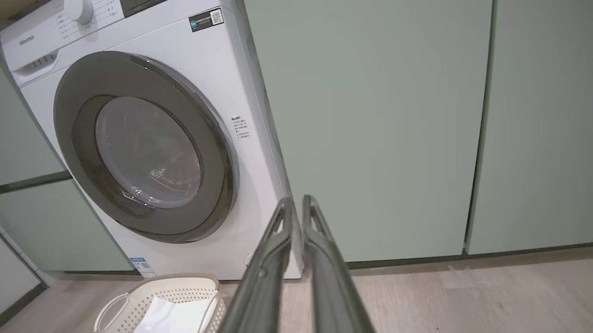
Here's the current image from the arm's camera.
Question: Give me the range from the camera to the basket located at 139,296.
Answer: Roughly 25.0 in.

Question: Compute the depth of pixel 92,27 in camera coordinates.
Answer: Roughly 17.9 in.

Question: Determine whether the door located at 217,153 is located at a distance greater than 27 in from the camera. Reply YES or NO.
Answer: NO.

